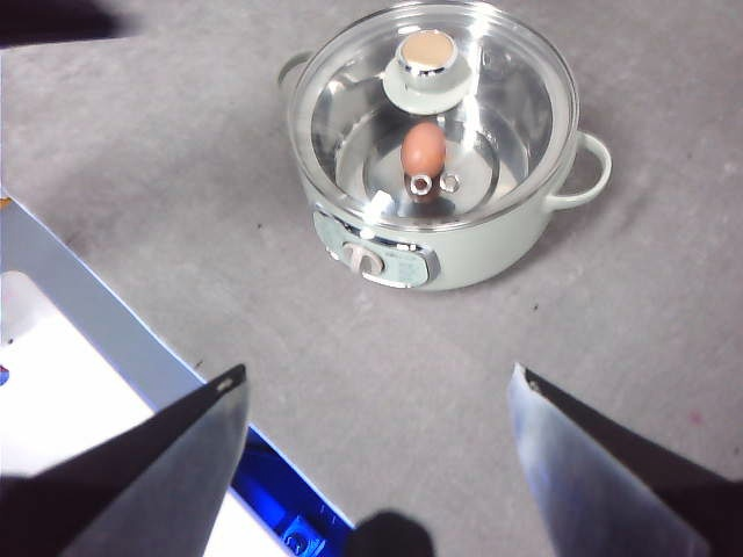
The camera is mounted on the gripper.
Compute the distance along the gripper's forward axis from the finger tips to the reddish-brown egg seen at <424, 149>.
34.4 cm.
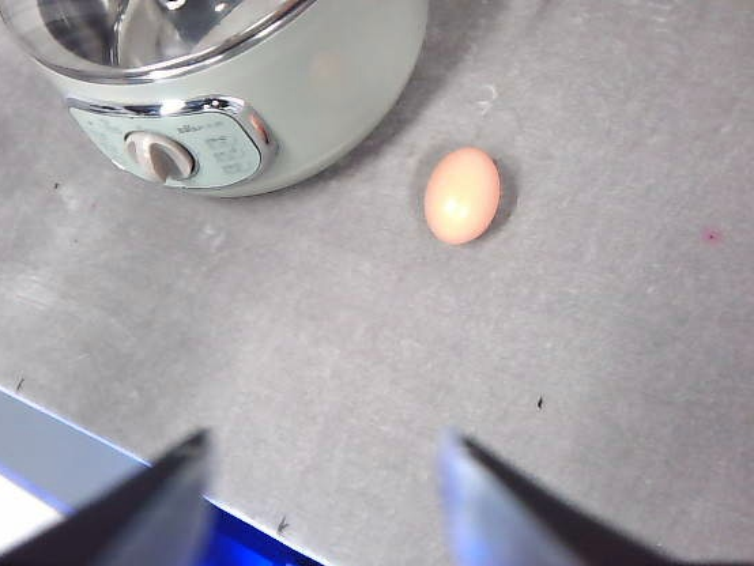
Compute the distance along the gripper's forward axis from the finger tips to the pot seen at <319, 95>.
24.8 cm.
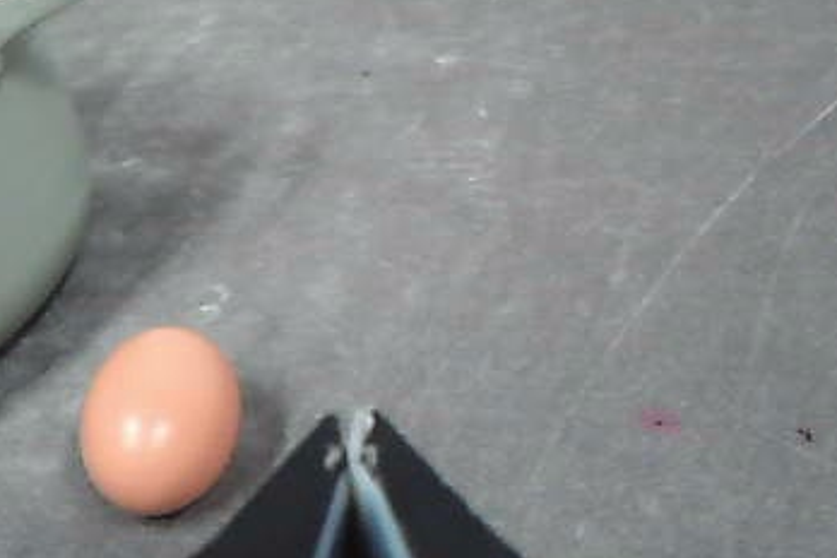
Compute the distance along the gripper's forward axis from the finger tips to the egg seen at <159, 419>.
13.0 cm.
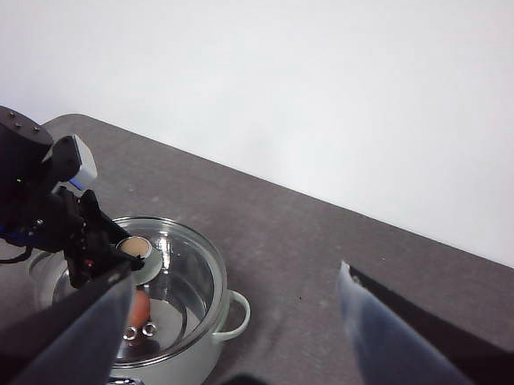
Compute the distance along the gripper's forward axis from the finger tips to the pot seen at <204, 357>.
27.5 cm.
